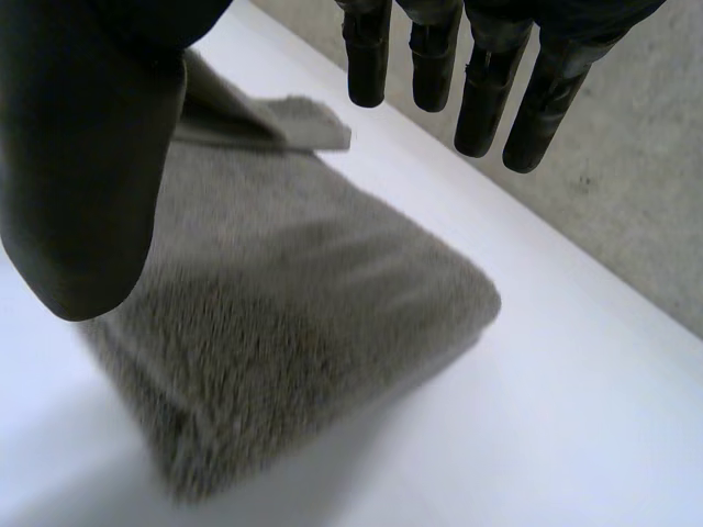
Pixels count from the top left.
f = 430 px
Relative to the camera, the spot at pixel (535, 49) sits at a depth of 60 centimeters.
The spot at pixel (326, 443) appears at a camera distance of 18 centimeters.
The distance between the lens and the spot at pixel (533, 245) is 52 centimeters.
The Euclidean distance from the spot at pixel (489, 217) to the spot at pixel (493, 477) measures 38 centimeters.
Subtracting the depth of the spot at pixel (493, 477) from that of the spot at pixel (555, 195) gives 42 centimeters.
